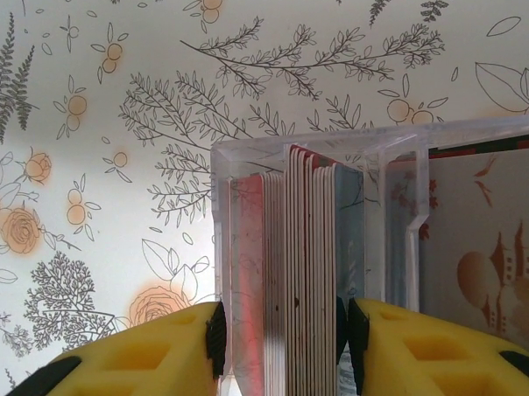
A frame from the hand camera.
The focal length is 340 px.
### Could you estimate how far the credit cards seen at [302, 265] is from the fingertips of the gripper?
About 0.8 inches.

